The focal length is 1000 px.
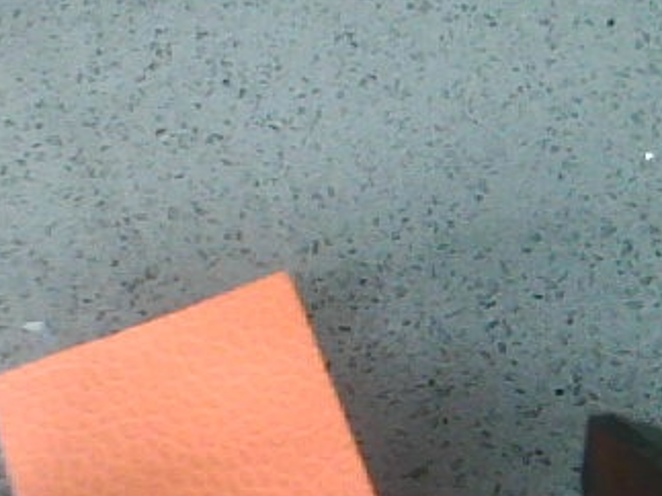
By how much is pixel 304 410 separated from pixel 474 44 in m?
0.135

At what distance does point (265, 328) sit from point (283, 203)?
8.0 centimetres

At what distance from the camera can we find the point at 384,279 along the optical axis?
0.252 metres

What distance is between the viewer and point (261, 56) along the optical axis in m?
0.272

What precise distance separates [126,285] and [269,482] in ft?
0.302

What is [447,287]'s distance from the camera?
0.826 ft

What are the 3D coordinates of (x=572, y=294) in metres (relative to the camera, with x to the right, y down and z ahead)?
(0.058, 0.011, 0.253)

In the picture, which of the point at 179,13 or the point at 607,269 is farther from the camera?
the point at 179,13

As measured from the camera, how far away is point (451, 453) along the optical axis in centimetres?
23.8

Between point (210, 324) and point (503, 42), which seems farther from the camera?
point (503, 42)

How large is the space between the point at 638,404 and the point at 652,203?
0.051 meters

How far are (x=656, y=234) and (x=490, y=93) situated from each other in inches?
2.15

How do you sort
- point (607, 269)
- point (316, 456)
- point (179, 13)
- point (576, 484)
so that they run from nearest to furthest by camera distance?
point (316, 456) < point (576, 484) < point (607, 269) < point (179, 13)

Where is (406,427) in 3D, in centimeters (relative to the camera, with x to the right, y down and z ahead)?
(1.8, 4.2, 23.9)

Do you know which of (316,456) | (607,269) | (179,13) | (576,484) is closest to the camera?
(316,456)

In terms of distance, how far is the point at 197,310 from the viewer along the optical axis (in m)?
0.182

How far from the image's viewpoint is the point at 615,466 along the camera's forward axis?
0.097 metres

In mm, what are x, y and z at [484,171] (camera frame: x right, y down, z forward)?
(39, -20, 263)

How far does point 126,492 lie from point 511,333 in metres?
0.112

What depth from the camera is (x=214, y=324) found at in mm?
182

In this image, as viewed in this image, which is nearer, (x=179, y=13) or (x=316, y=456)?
(x=316, y=456)

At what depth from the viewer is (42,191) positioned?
257 millimetres

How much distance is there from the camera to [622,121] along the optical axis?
0.269 m
